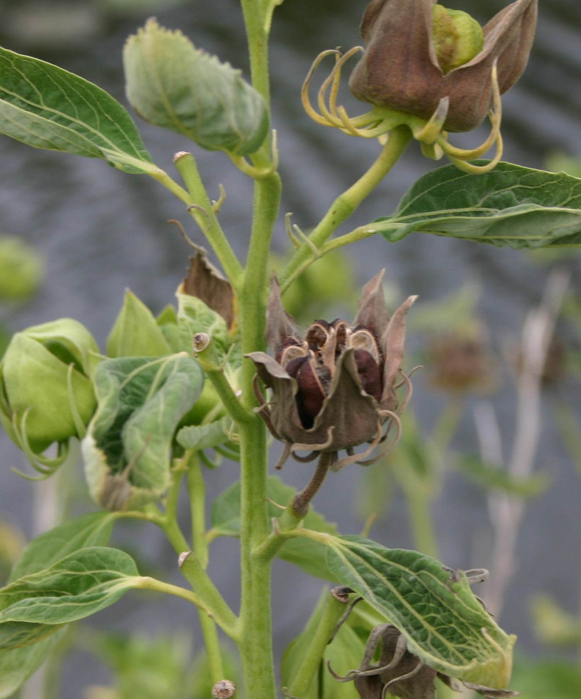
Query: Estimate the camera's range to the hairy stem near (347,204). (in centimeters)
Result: 26.2 cm
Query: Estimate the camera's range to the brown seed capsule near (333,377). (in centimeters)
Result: 23.7 cm
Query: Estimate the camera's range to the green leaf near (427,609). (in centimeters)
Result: 25.7 cm
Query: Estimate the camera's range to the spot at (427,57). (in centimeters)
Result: 24.8 cm
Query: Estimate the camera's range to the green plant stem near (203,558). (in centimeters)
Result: 30.6 cm
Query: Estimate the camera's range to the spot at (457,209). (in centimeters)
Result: 27.0 cm
